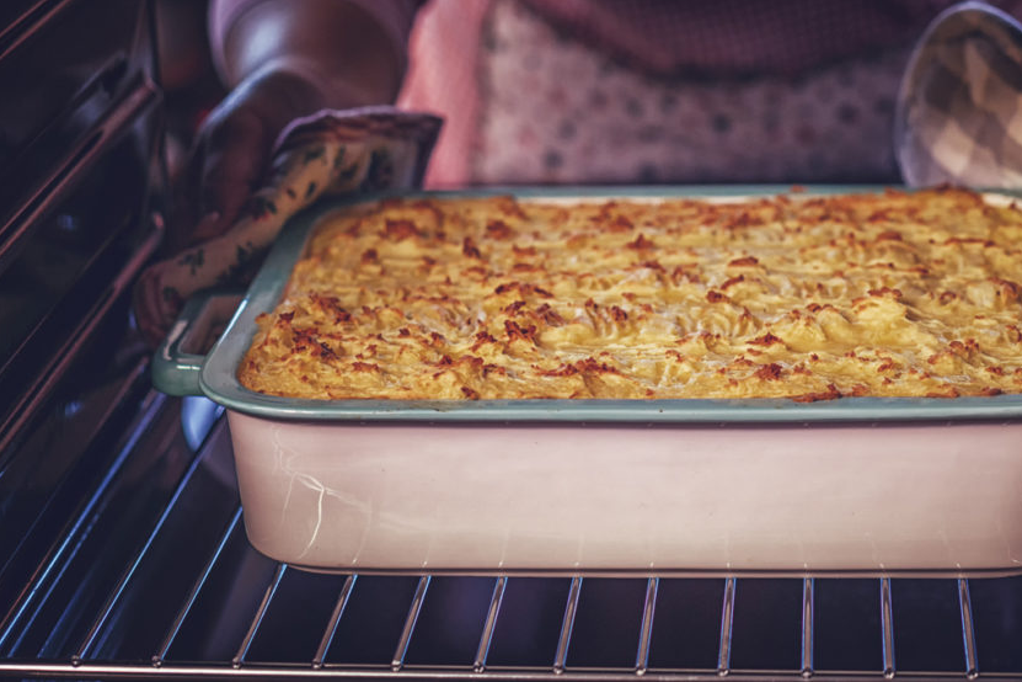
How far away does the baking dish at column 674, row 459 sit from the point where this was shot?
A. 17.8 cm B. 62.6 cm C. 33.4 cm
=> B
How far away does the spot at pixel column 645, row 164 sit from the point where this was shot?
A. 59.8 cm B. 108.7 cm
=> B
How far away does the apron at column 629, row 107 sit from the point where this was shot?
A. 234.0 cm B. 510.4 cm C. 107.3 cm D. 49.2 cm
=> C
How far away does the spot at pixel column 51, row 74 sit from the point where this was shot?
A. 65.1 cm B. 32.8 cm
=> A
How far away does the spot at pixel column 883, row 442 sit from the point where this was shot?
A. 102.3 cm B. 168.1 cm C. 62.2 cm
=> C
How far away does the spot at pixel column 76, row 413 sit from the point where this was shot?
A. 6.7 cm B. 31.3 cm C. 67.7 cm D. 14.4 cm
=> C
